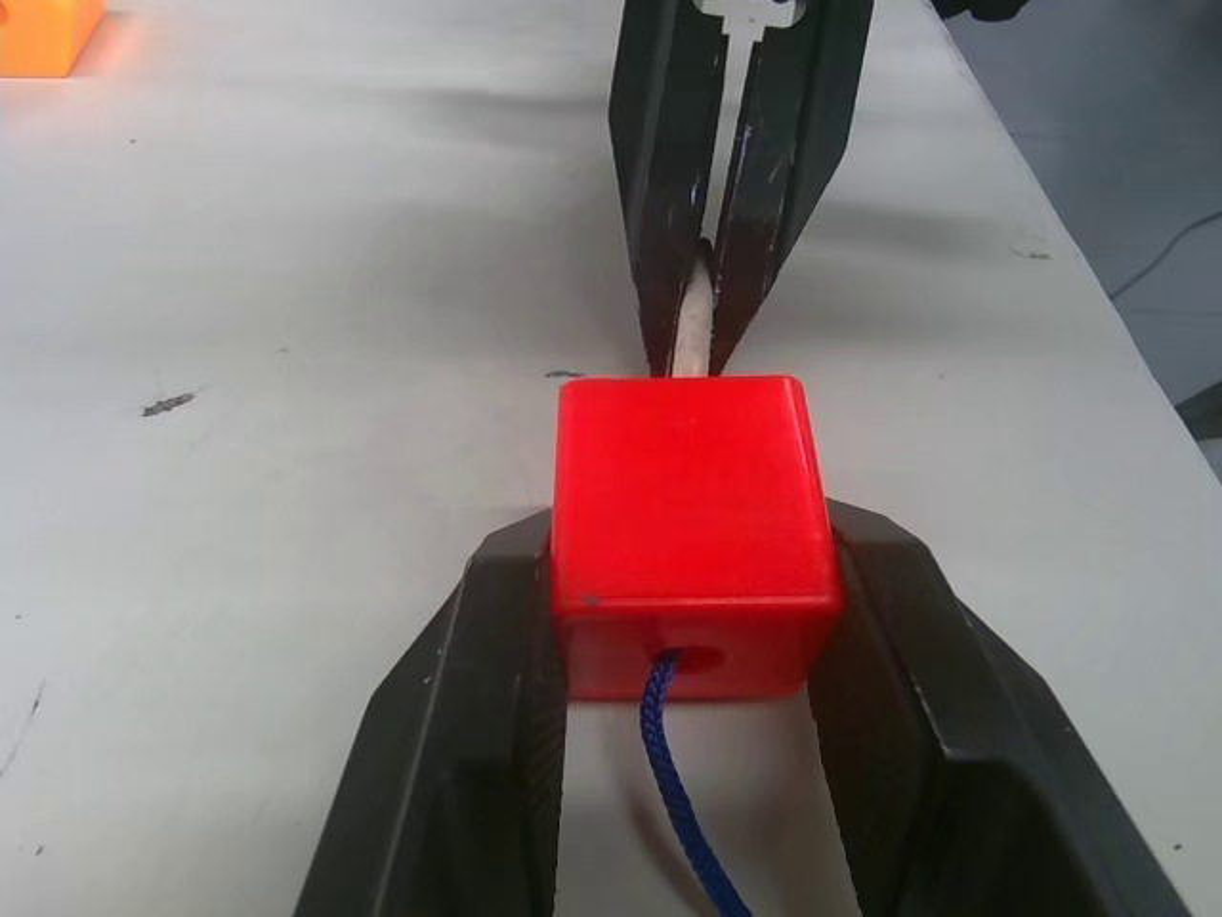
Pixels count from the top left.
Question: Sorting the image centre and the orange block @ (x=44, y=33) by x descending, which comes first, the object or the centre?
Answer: The centre.

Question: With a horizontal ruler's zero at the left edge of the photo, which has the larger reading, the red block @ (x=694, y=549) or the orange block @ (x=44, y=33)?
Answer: The red block.

